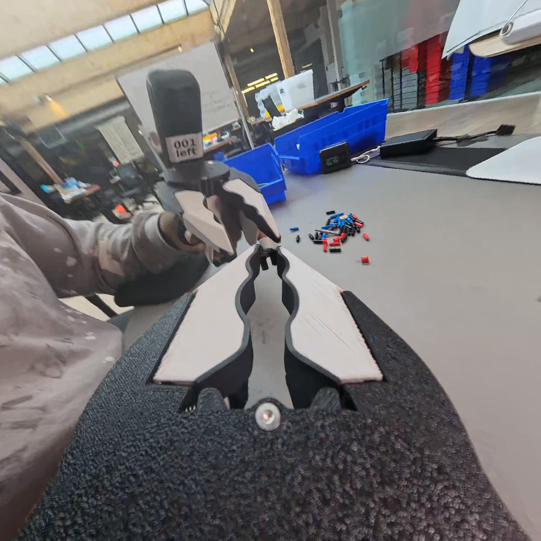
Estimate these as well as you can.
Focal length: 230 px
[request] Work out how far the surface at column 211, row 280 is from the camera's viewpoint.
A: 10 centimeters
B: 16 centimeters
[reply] A
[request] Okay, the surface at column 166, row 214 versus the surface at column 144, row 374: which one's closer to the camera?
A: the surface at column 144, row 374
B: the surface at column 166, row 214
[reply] A
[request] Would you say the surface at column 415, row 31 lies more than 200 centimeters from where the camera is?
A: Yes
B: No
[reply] A
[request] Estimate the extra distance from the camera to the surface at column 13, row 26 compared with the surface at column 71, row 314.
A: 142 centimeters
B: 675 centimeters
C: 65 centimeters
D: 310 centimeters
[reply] D
